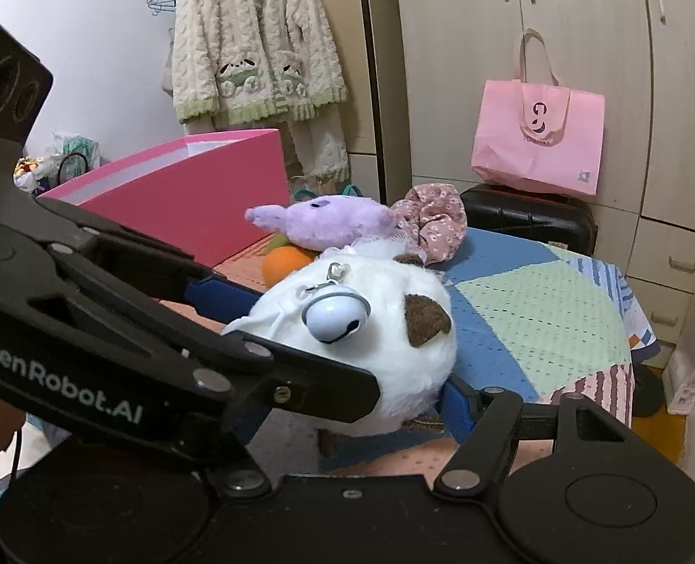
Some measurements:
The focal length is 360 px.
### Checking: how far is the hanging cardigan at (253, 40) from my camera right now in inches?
34.2in

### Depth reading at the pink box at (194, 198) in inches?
11.4in

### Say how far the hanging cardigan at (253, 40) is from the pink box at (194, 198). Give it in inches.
33.8in

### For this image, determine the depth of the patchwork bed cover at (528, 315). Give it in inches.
9.1in

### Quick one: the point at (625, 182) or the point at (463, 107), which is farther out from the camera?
The point at (463, 107)

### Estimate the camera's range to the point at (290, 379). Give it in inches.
3.4in

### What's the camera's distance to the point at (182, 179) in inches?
10.8in

